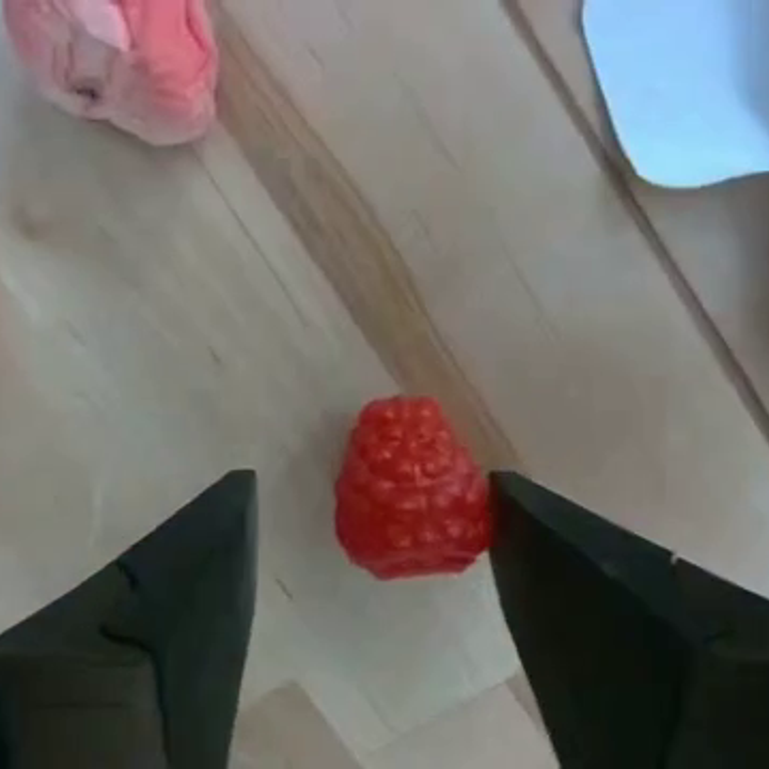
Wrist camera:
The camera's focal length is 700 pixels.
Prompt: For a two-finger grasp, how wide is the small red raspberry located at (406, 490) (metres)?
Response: Close to 0.02 m.

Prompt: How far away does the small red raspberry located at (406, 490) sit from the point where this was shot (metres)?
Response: It's 0.10 m away.

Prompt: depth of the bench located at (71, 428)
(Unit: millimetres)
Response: Roughly 115 mm from the viewpoint.

